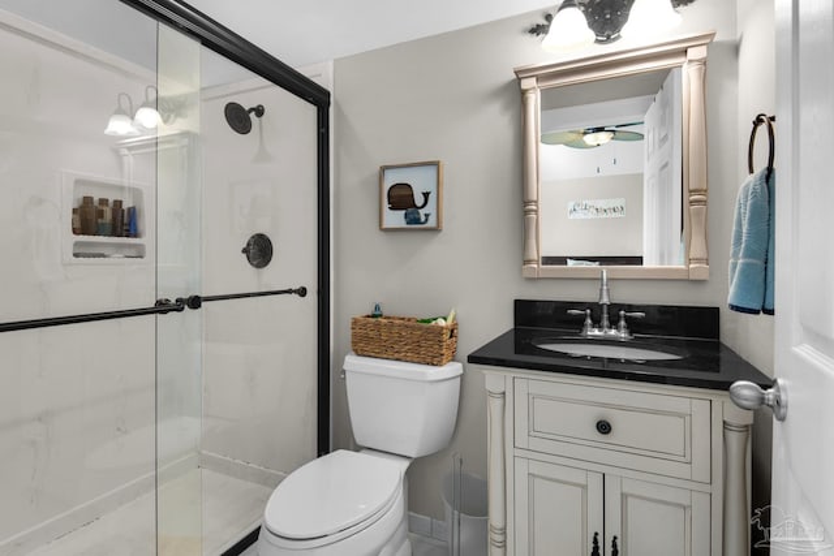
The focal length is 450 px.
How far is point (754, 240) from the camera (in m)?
0.906
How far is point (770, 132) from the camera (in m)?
0.897
